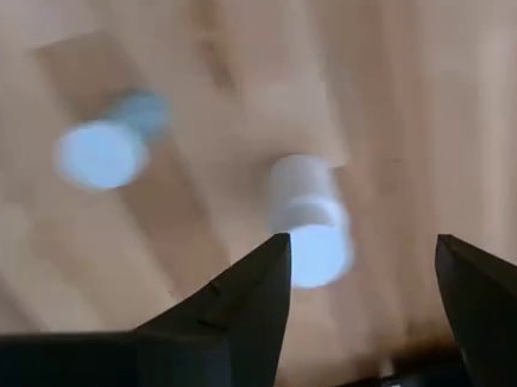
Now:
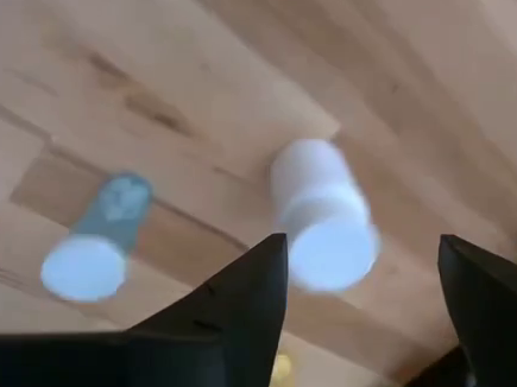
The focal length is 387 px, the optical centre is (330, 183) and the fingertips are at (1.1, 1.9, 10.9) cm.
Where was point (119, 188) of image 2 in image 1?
[142, 104]
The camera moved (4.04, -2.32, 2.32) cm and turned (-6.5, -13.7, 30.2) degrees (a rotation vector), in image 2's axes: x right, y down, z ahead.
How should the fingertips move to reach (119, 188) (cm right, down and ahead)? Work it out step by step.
Match in image 1: (142, 104)
Lens distortion: small
Corrected for the turn = (142, 104) rotated by (6.5, 13.7, -30.2) degrees = (217, 144)
Shift in x = 217 - 119 = 98 px
Pixels from centre = 217 - 330 = -113 px
Depth = (focal length * move right - pixels from centre * move ahead) / shift = (387 * 4.04 - (-113) * 2.32) / 98 = (1563.48 - (-262.16)) / 98 = 1825.64 / 98 = 18.6 cm
Right of the camera = (x - centre x) * depth / focal length = (119 - 330) * 18.6 / 387 = -10.1 cm
Down from the camera = (y - centre y) * depth / focal length = (188 - 183) * 18.6 / 387 = 0.2 cm
Offset = (right, down, depth) - fingertips = (-10.1, 0.2, 18.6) - (1.1, 1.9, 10.9) = (-11.2, -1.7, 7.7) cm
Between the fingers? no
